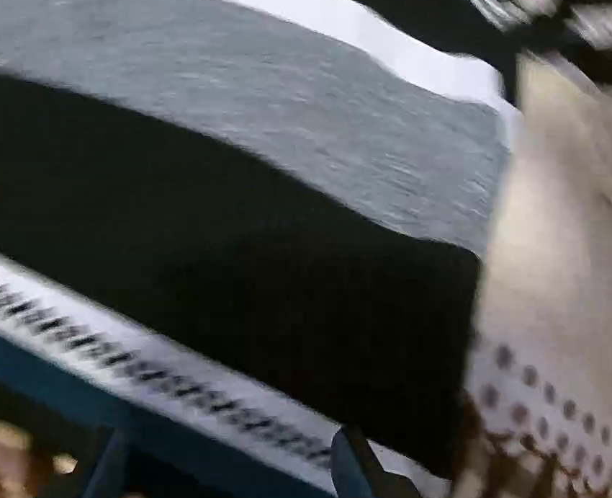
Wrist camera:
- Tell me by how much the patterned tablecloth at (582, 275) is farther from the camera than the striped garment at (149, 152). Use inches. Just the number.
= 2.2
- From where this photo was taken, how far away is the point at (410, 349) (inches)? Just the number.
= 7.0
- Find the depth of the point at (51, 334). Use inches. Just the number.
= 5.4
- Any idea how far the patterned tablecloth at (582, 275) is from the striped garment at (149, 152) (inches)? Just the number.
= 9.2
